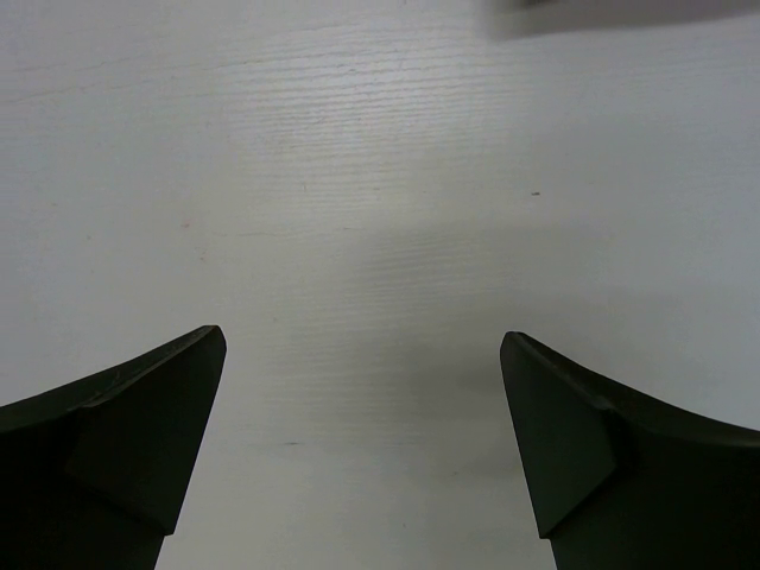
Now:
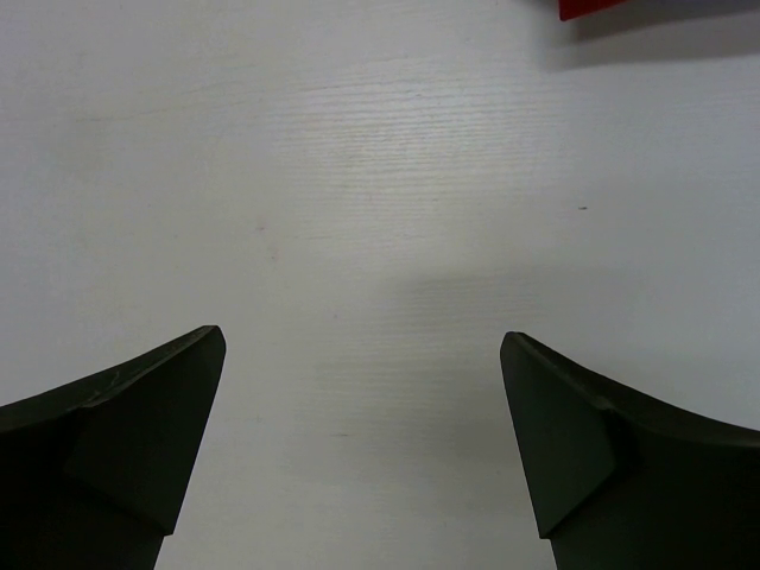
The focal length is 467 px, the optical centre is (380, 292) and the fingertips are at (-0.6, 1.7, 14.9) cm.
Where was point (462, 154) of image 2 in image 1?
[404, 137]
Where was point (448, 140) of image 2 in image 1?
[387, 121]
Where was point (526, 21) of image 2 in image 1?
out of view
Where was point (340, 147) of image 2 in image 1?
[267, 132]
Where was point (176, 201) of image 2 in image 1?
[85, 197]
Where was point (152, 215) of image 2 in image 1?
[59, 214]
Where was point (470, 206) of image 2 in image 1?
[416, 194]
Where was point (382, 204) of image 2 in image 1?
[319, 195]
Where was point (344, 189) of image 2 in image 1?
[275, 179]
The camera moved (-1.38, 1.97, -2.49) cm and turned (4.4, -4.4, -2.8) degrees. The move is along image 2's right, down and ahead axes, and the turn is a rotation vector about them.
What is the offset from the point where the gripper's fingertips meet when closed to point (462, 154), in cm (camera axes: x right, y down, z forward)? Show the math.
Match in image 1: (404, 137)
Lens distortion: small
With the camera's turn undone = (404, 137) rotated by (-4.4, 4.4, 2.8) degrees = (446, 177)
Parallax in y = 177 - 154 = 23 px
Pixels from centre = 177 - 292 = -115 px
Depth = (focal length * move down - pixels from centre * move ahead) / parallax = (467 * 1.97 - (-115) * (-2.49)) / 23 = (919.99 - 286.35) / 23 = 633.64 / 23 = 27.5 cm
Right of the camera = (x - centre x) * depth / focal length = (462 - 380) * 27.5 / 467 = 4.8 cm
Down from the camera = (y - centre y) * depth / focal length = (154 - 292) * 27.5 / 467 = -8.1 cm
From the fingertips = (right, down, depth) - fingertips = (4.8, -8.1, 27.5) - (-0.6, 1.7, 14.9) = (5.4, -9.8, 12.6) cm
Would the fingertips close on that exact spot? no
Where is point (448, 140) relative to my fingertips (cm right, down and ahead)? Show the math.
Match in image 1: (387, 121)
Lens distortion: small
With the camera's turn undone = (387, 121) rotated by (-4.4, 4.4, 2.8) degrees = (430, 161)
Parallax in y = 161 - 140 = 21 px
Pixels from centre = 161 - 292 = -131 px
Depth = (focal length * move down - pixels from centre * move ahead) / parallax = (467 * 1.97 - (-131) * (-2.49)) / 21 = (919.99 - 326.19) / 21 = 593.8 / 21 = 28.3 cm
Right of the camera = (x - centre x) * depth / focal length = (448 - 380) * 28.3 / 467 = 4.1 cm
Down from the camera = (y - centre y) * depth / focal length = (140 - 292) * 28.3 / 467 = -9.2 cm
From the fingertips = (right, down, depth) - fingertips = (4.1, -9.2, 28.3) - (-0.6, 1.7, 14.9) = (4.7, -10.9, 13.4) cm
Would the fingertips close on that exact spot? no
